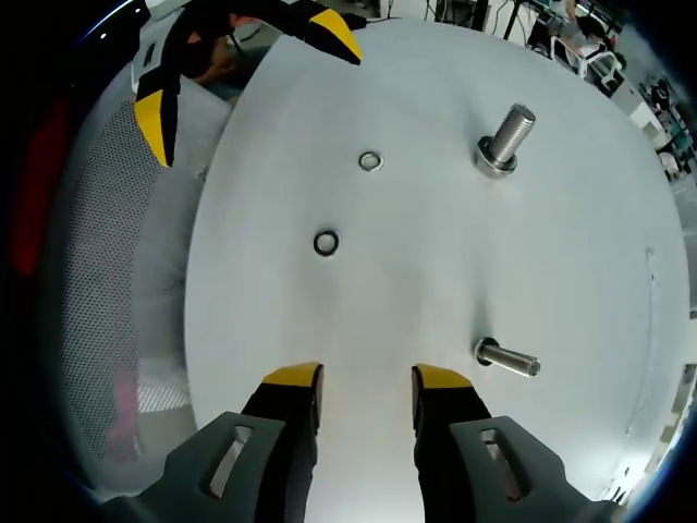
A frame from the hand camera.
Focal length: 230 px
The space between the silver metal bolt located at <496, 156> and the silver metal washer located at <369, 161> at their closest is 0.07 m.
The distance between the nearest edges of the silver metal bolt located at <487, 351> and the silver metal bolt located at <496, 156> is 0.12 m.
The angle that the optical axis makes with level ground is 76 deg.
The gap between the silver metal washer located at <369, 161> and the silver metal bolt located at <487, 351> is 0.14 m.
